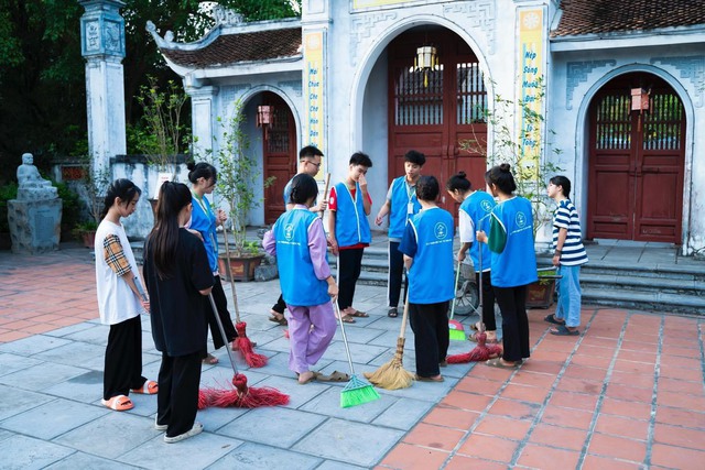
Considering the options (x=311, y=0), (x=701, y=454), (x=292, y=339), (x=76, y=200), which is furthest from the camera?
(x=76, y=200)

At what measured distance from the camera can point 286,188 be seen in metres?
5.69

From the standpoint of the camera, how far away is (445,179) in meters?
11.0

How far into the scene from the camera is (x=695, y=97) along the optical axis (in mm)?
8766

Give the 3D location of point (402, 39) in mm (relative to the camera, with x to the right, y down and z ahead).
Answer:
(836, -3271, 11188)

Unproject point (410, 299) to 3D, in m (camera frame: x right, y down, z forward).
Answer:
(0.42, 0.47, 4.86)

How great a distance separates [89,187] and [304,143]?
14.5 feet

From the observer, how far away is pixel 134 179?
12.3 metres

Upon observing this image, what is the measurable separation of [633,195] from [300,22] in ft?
20.6

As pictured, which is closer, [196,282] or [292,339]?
[196,282]

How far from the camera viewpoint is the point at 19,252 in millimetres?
11758

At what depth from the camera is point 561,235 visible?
20.4 feet

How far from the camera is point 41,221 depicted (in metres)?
11.8

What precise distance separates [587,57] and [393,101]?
3315 millimetres

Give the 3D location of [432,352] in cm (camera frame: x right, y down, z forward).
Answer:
(58, 86, 489)

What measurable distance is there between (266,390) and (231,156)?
7790mm

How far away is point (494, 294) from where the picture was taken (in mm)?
5824

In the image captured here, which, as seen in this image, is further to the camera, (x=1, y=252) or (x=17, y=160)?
(x=17, y=160)

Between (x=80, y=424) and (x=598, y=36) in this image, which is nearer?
(x=80, y=424)

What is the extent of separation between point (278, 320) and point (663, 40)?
6.00 m

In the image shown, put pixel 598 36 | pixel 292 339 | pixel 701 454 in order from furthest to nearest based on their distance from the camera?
pixel 598 36 > pixel 292 339 > pixel 701 454

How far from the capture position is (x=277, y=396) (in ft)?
14.9

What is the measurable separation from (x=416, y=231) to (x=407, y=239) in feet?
0.30
